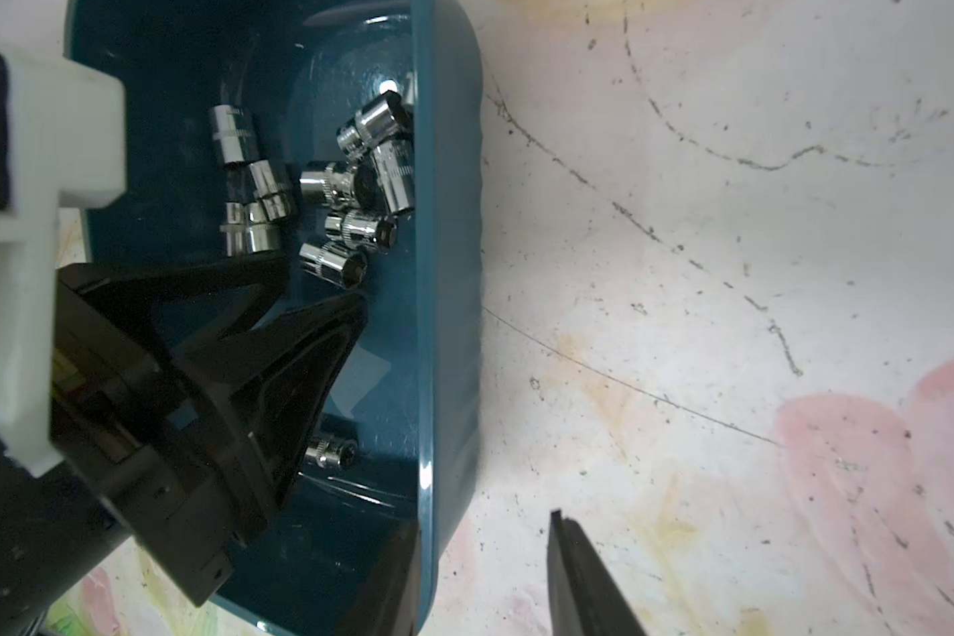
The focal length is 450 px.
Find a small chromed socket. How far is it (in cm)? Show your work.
Pixel: (331, 261)
Edges: (299, 253), (365, 273)
Size in the image = √((365 - 299)² + (273 - 253)²) = 69 px
Physical size ≈ 3.1 cm
Depth = focal length · physical size / size in the image = 450 · 3.1 / 69 = 20.2 cm
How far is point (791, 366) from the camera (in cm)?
15.0
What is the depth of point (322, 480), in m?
0.234
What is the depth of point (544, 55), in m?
0.168
